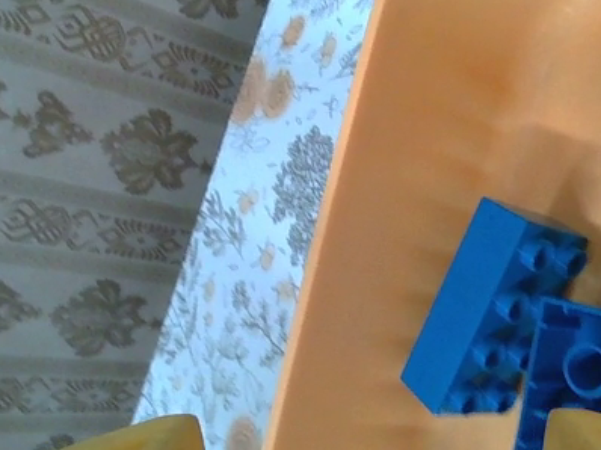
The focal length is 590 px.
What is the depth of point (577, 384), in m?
0.149
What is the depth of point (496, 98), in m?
0.203
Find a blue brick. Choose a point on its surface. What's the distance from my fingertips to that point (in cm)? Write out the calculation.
Where the fingertips would meet: at (374, 438), depth ≈ 9.3 cm
Blue brick: at (515, 258), depth ≈ 16.2 cm
Ahead = object depth − fingertip depth = 16.2 − 9.3 = 6.9 cm
Right of the fingertips ≈ 4.0 cm
Down from the fingertips ≈ -2.3 cm
Straight-line distance = √(ahead² + right² + down²) = √(6.9² + 4.0² + (-2.3)²) = 8.3 cm
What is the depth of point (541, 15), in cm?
19.5
